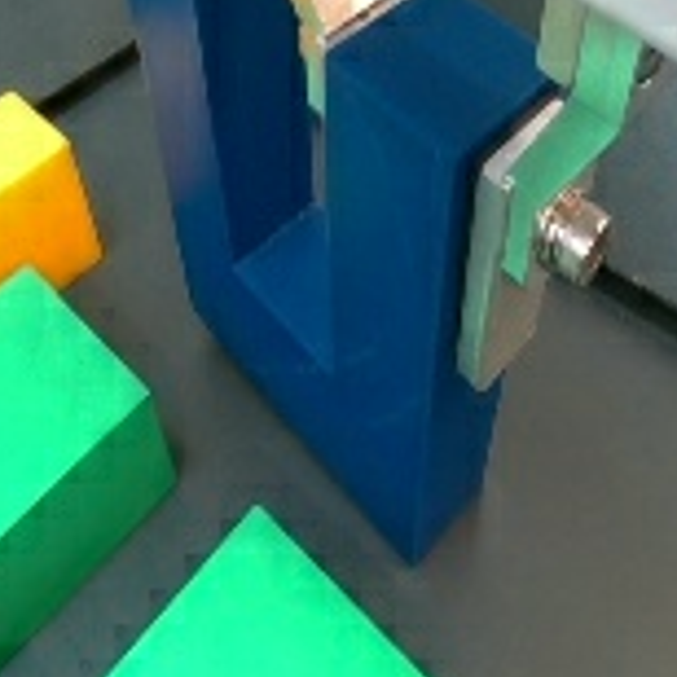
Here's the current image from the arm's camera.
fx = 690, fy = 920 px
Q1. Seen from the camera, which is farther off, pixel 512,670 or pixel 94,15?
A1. pixel 94,15

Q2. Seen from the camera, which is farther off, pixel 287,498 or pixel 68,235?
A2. pixel 68,235

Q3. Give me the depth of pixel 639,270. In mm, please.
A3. 219

